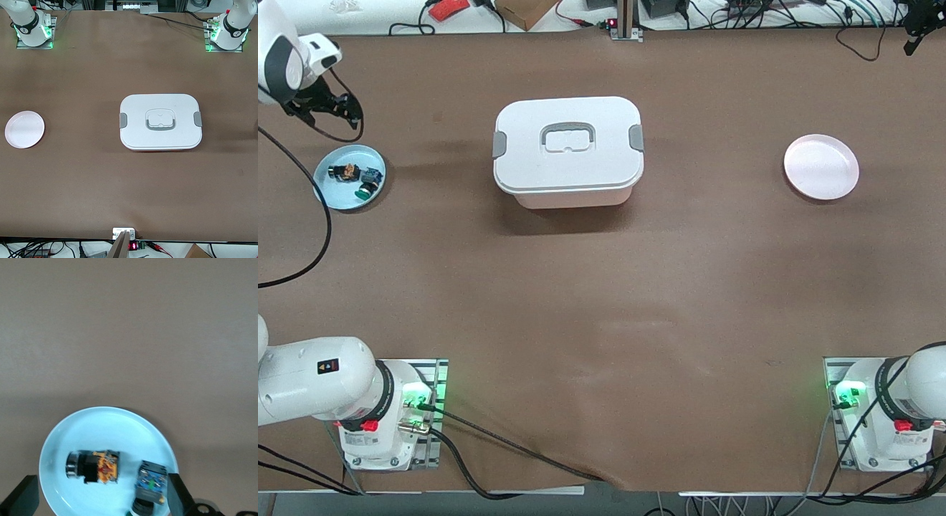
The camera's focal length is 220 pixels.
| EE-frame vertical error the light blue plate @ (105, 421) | 0.6 in up |
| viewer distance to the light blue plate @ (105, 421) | 11.7 in |
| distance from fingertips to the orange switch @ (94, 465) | 4.5 in |
